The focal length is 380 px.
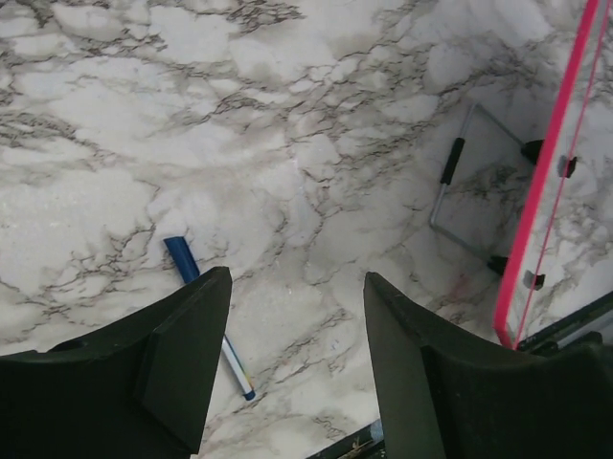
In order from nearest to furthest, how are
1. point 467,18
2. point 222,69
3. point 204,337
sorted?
point 204,337 < point 222,69 < point 467,18

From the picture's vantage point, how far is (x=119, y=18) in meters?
0.26

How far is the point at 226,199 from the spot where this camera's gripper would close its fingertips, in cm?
16.0

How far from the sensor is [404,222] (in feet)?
1.22

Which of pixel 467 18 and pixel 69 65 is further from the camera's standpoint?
pixel 467 18

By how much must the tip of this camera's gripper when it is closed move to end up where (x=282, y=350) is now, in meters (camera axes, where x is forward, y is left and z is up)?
(0.164, 0.016, -0.079)

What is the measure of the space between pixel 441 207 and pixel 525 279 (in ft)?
0.52

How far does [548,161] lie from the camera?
7.92 inches

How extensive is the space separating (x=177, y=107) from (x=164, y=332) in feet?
0.76

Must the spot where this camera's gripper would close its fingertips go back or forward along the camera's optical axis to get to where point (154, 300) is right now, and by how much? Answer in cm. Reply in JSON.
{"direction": "forward", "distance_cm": 11.9}

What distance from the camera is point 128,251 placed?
0.26 meters

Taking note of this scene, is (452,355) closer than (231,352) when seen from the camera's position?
Yes

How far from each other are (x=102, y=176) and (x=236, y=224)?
9.9 cm

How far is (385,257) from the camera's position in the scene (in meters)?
0.36

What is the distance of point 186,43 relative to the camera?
10.90 inches

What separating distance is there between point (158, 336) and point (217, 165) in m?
0.22

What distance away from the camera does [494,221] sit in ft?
1.42

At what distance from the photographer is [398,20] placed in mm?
368

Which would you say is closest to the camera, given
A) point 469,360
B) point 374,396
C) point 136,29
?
point 469,360

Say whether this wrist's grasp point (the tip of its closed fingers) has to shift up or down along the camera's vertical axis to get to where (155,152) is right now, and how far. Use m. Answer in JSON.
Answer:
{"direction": "up", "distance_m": 0.077}

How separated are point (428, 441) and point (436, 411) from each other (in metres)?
0.01

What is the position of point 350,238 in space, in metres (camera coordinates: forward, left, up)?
(0.343, -0.037, -0.004)

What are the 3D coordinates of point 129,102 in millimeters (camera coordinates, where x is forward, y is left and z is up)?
(260, 125, 92)

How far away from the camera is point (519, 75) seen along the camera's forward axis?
453 mm

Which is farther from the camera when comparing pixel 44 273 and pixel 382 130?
pixel 382 130

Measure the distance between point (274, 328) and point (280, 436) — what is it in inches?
3.64

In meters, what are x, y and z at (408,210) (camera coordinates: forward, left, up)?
(0.374, -0.099, 0.023)
